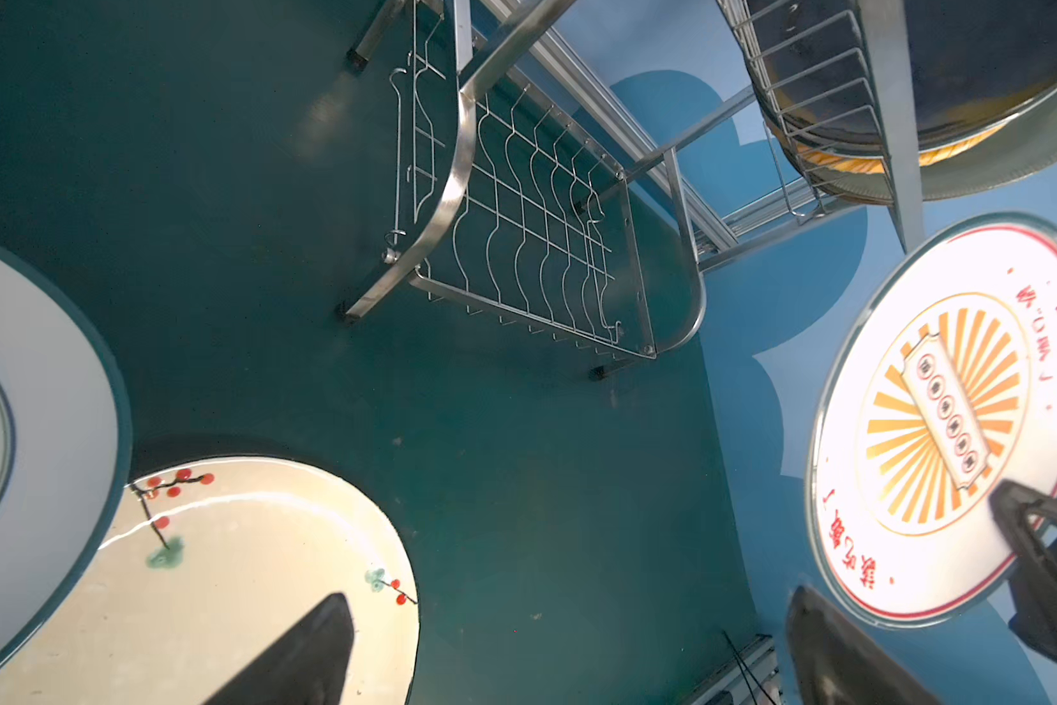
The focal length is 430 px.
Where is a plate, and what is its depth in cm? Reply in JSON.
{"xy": [959, 403], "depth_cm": 20.5}
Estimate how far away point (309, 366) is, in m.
0.28
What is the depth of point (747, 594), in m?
0.71
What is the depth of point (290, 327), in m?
0.28
